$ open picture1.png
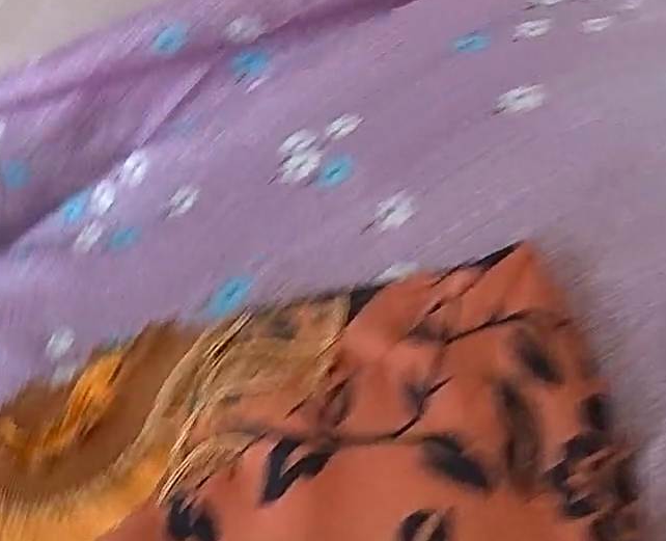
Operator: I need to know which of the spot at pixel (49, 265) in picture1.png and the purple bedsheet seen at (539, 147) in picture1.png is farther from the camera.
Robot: The spot at pixel (49, 265) in picture1.png
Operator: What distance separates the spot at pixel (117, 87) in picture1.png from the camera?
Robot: 44.8 cm
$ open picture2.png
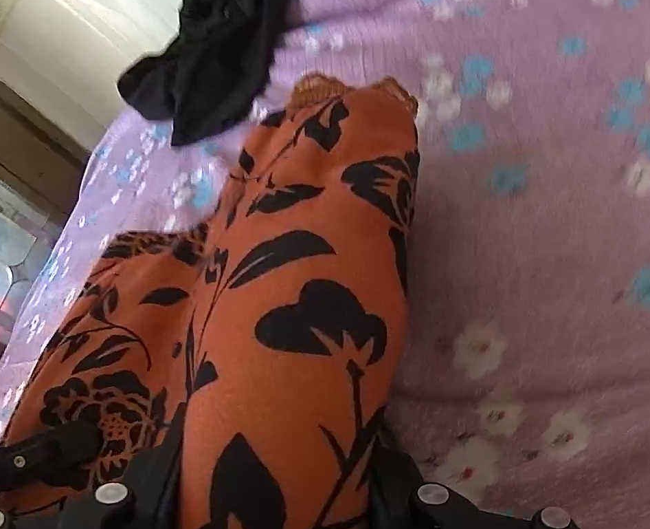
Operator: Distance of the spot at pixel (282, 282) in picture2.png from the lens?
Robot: 10.4 cm
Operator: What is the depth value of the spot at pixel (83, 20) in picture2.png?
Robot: 79.7 cm
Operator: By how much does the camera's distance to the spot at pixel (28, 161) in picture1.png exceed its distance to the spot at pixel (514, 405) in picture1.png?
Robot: 26.9 cm
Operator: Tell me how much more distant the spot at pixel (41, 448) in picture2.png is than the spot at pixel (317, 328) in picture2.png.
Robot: 5.5 cm
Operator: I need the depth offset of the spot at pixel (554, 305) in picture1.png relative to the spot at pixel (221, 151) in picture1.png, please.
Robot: -18.8 cm
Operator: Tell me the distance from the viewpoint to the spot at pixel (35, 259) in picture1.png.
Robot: 41.4 cm
